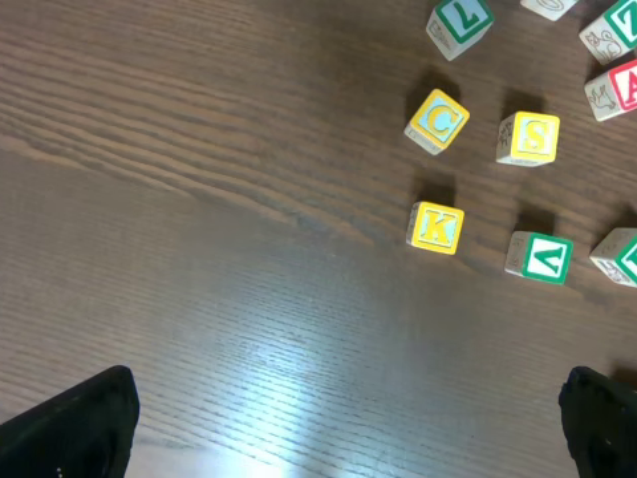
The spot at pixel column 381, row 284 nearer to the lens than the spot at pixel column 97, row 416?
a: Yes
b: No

b

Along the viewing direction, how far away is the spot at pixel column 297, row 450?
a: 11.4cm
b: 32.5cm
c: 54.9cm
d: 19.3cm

b

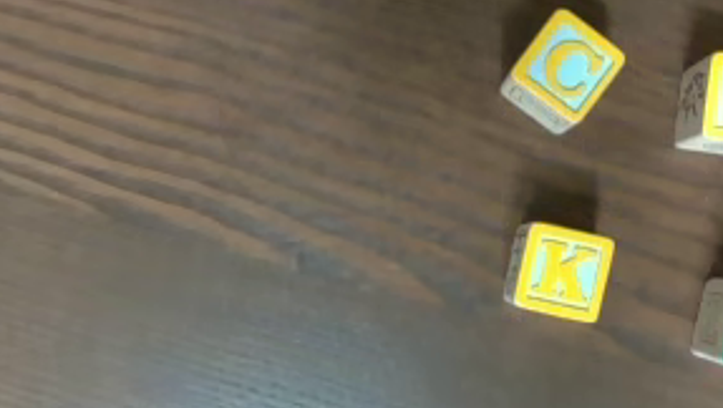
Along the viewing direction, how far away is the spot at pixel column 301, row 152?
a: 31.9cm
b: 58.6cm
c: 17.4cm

a

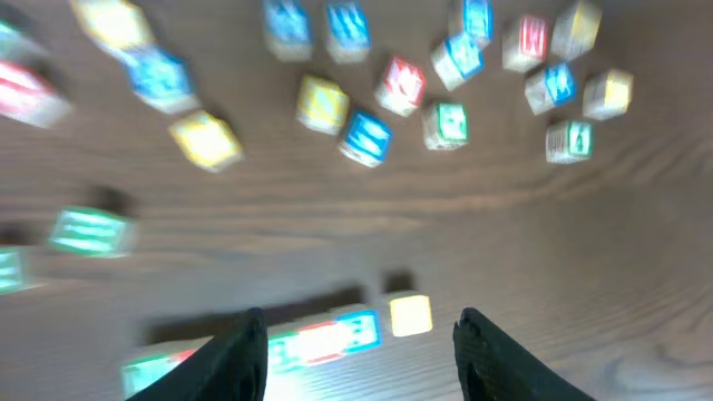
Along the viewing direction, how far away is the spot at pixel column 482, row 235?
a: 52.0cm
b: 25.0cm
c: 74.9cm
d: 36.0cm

d

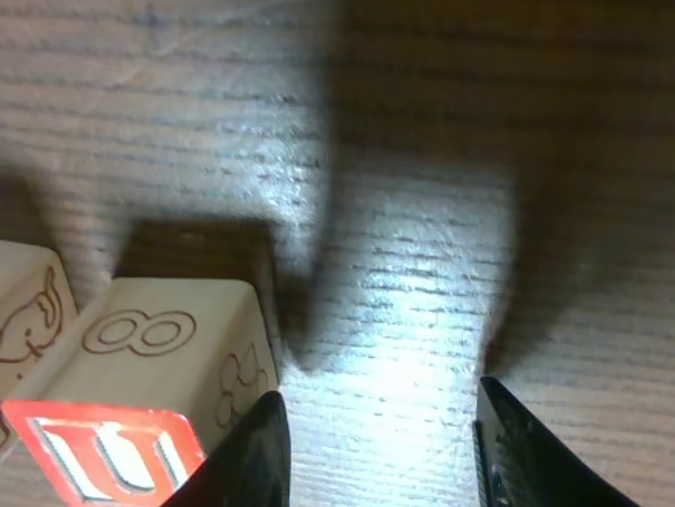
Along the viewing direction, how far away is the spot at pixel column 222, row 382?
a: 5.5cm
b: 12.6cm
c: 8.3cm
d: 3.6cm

c

